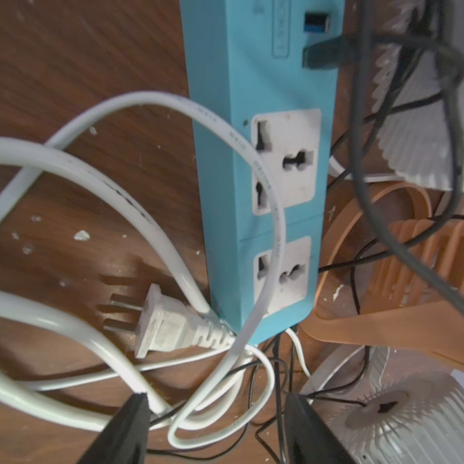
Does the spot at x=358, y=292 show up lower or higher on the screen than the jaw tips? higher
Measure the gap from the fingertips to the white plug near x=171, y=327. roughly 1.3 in
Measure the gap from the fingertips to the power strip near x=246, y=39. roughly 4.4 in
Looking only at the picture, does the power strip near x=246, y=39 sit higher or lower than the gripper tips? higher
